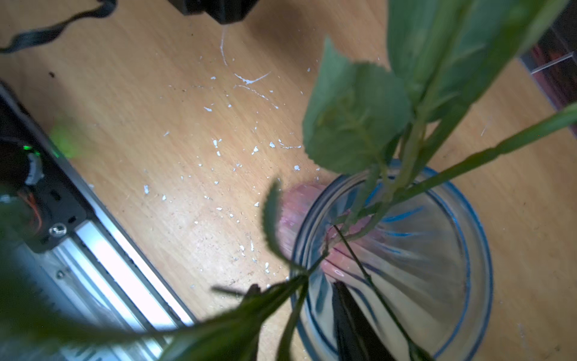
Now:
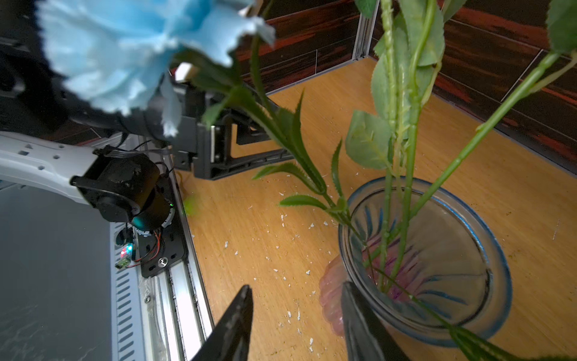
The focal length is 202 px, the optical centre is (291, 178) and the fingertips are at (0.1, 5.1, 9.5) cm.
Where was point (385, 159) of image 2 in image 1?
[378, 154]
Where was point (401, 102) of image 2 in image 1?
[456, 39]
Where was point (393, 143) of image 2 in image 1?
[404, 133]
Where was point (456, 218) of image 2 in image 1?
[446, 210]
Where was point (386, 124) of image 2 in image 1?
[400, 87]
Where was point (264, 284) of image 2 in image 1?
[209, 226]
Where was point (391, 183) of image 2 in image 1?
[375, 180]
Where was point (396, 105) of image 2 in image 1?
[443, 47]
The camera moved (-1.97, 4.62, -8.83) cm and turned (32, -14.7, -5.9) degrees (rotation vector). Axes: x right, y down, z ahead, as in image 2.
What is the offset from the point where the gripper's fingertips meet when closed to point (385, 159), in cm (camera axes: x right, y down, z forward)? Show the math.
In image 1: (378, 154)
Lens distortion: small
Without the rotation = (378, 154) rotated by (-32, 14.7, 5.9) degrees = (462, 297)
Parallax in y = 297 - 159 = 138 px
Pixels from centre = 297 - 178 = 119 px
Depth = (focal length × move down - pixels from centre × move ahead) / parallax = (202 × 4.62 - 119 × (-8.83)) / 138 = (933.24 - (-1050.77)) / 138 = 1984.01 / 138 = 14.4 cm
Right of the camera = (x - centre x) × depth / focal length = (385 - 291) × 14.4 / 202 = 6.7 cm
Down from the camera = (y - centre y) × depth / focal length = (159 - 178) × 14.4 / 202 = -1.4 cm
Offset = (right, down, depth) - fingertips = (6.7, -1.4, 14.4) - (0.1, 5.1, 9.5) = (6.6, -6.5, 4.9) cm
Would closing now pinch that exact spot? no
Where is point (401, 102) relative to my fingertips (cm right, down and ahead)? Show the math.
In image 1: (456, 39)
Lens distortion: small
Without the rotation = (456, 39) rotated by (-32, 14.7, 5.9) degrees = (528, 173)
Parallax in x = 528 - 401 = 127 px
Pixels from centre = 528 - 291 = 237 px
Depth = (focal length × move right - pixels from centre × move ahead) / parallax = (202 × (-1.97) - 237 × (-8.83)) / 127 = (-397.94 - (-2092.71)) / 127 = 1694.77 / 127 = 13.3 cm
Right of the camera ≈ 7.2 cm
Down from the camera ≈ -4.7 cm
Offset = (right, down, depth) - fingertips = (7.2, -4.7, 13.3) - (0.1, 5.1, 9.5) = (7.1, -9.8, 3.8) cm
Would closing now pinch that exact spot? no
